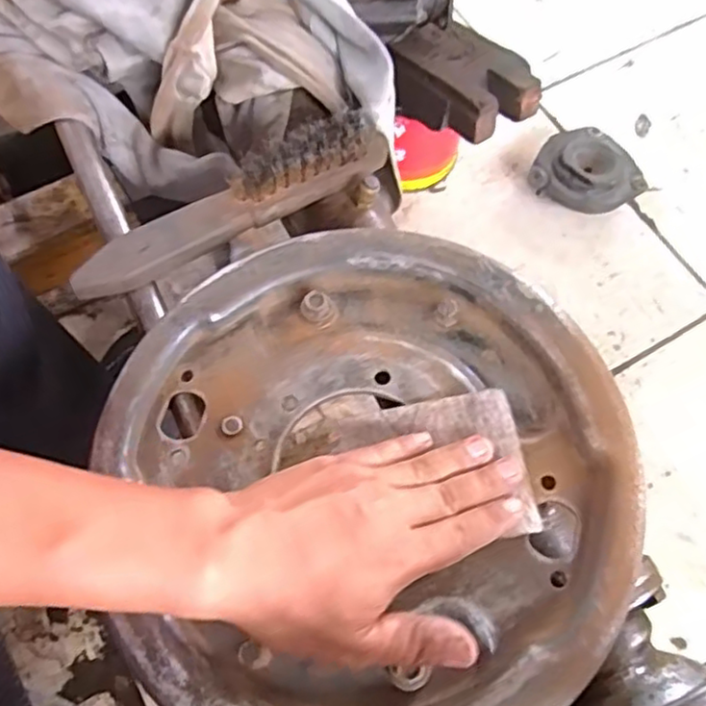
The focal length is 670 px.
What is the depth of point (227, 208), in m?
0.438
